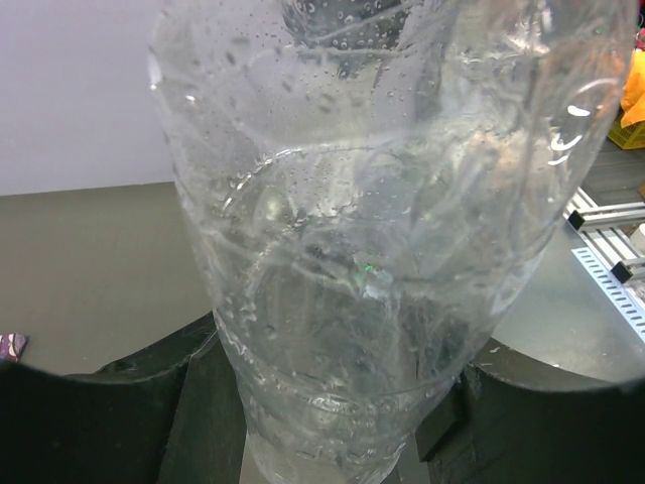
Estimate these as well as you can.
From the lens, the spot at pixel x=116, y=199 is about 72.0 centimeters away.
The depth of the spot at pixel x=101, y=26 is 57.7 centimeters.
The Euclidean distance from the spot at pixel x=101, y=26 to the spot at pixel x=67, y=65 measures 8.8 centimeters.
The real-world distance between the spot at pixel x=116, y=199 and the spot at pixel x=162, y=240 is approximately 15.1 centimeters.
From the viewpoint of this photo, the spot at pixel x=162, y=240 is 65.6 centimeters away.
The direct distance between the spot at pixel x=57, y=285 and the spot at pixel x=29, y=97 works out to 31.3 centimeters.
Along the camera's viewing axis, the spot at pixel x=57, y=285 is 58.4 centimeters out.
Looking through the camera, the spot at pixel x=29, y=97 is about 63.0 centimeters away.
